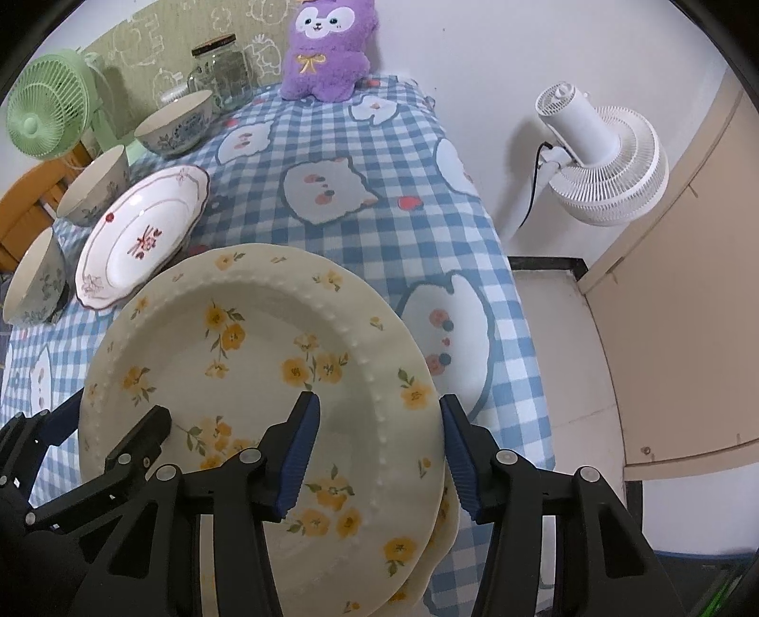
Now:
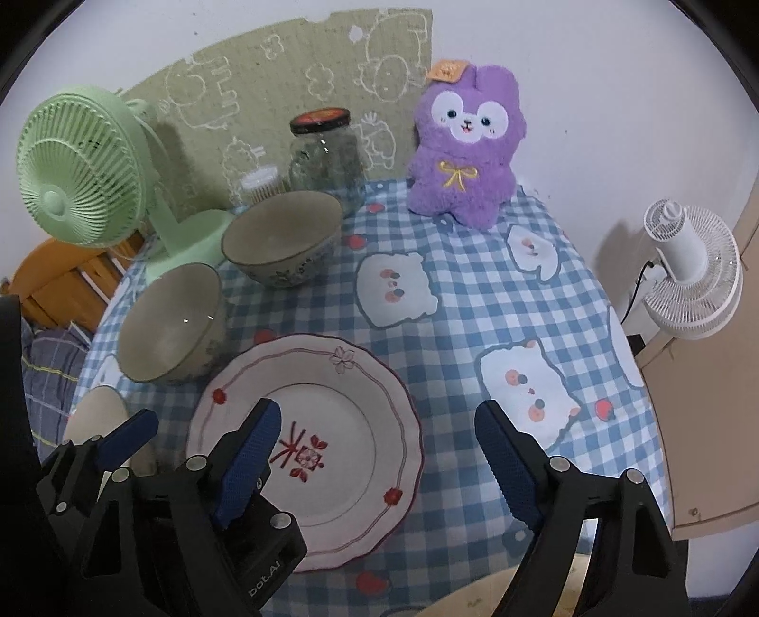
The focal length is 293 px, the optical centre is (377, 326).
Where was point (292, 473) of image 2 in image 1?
[136, 256]
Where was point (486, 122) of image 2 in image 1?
[334, 21]
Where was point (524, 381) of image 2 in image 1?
[321, 180]
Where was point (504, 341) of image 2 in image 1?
[314, 158]
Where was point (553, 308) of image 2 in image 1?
[377, 140]
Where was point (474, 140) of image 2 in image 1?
[322, 35]
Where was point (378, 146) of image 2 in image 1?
[267, 59]
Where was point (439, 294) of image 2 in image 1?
[275, 139]
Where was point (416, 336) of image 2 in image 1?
[245, 163]
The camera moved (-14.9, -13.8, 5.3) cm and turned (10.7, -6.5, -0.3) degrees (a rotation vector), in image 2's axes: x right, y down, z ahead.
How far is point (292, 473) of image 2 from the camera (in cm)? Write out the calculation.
Match in image 1: (136, 256)
Lens distortion: too large to triangulate
Estimated depth ≈ 19.2 cm
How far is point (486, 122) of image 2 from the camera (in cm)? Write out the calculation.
Match in image 1: (334, 21)
Lens distortion: too large to triangulate
Estimated depth ≈ 25.4 cm
